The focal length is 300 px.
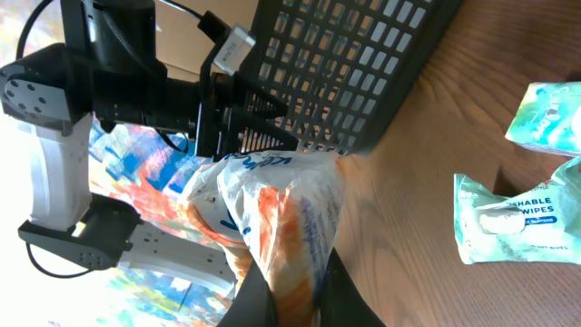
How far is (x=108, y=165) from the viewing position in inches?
41.96

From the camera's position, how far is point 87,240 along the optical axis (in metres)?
0.411

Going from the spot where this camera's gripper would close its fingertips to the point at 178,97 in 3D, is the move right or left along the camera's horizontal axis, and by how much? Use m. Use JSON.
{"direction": "left", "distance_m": 0.112}

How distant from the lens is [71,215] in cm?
39.2

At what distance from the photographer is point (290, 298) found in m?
0.071

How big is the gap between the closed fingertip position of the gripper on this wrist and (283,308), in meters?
0.024

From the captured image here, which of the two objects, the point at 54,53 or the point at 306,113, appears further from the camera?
the point at 306,113

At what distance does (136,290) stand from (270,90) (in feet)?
4.603

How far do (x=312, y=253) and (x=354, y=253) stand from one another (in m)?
0.455

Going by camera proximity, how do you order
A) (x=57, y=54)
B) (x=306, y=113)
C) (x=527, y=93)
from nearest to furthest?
(x=527, y=93)
(x=57, y=54)
(x=306, y=113)

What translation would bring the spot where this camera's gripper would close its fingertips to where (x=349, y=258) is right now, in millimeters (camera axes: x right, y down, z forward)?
(107, 132, 413)

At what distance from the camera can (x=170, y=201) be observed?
3.783ft

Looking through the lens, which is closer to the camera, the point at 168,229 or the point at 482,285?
the point at 482,285

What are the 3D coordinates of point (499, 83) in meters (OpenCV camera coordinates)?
(0.226, -0.084, 0.312)

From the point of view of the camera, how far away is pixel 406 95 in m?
0.488

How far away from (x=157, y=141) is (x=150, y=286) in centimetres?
80.1

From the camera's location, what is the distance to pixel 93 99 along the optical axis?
291 mm

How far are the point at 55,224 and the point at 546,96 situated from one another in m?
0.555

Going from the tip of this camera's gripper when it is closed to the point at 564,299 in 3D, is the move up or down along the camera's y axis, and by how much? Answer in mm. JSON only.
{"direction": "down", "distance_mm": 61}

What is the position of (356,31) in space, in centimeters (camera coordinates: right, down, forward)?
(9.8, -18.7, 41.9)

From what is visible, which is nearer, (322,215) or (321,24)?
(322,215)

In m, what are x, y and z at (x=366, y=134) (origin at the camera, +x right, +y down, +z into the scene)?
(0.138, -0.048, 0.521)

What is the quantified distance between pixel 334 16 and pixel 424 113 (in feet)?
0.616

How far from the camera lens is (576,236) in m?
0.184

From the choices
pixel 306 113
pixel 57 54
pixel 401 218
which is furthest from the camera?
pixel 306 113

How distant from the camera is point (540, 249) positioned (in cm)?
20.5

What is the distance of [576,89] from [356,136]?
32.0 cm
